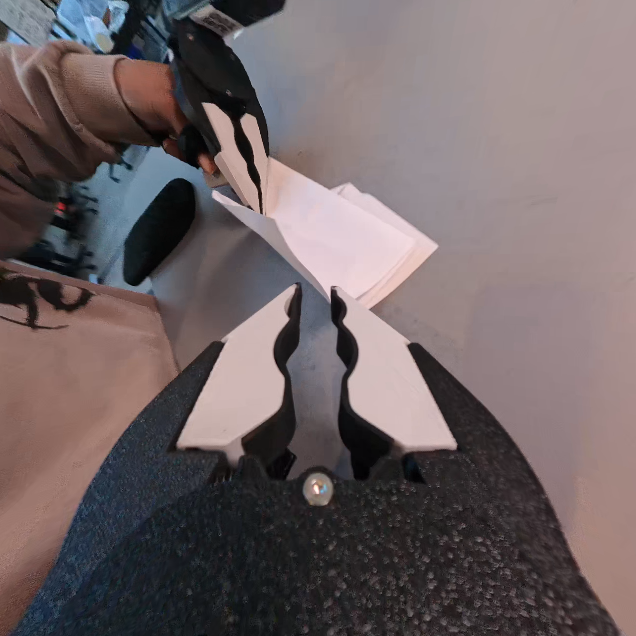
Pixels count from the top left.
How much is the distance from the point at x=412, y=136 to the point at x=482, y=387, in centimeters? 18.4 centimeters
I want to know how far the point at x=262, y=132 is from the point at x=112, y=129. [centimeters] 15.7 centimeters
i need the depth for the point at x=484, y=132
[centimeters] 16.9 centimeters
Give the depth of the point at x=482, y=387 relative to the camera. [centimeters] 13.8 centimeters
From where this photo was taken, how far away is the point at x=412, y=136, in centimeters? 20.1 centimeters
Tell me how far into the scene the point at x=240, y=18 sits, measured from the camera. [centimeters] 22.2 centimeters
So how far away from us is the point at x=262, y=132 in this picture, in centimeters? 28.1 centimeters
